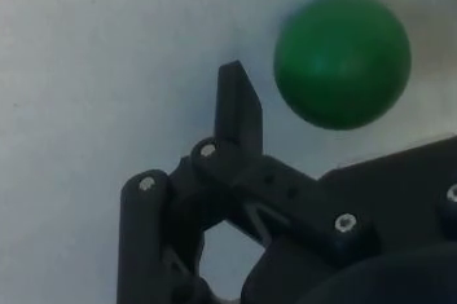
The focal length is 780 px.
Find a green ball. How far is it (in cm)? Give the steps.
Location: (343, 54)
Opposite edges: (293, 109), (390, 12)
Span in the image = sqrt((390 - 293)**2 + (109 - 12)**2) = 137 px
Physical span ~ 4.2 cm
Depth = focal length * physical span / span in the image = 780 * 4.2 / 137 = 23.9 cm
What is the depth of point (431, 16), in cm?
26.4
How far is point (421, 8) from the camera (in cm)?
26.3
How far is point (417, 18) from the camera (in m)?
0.265
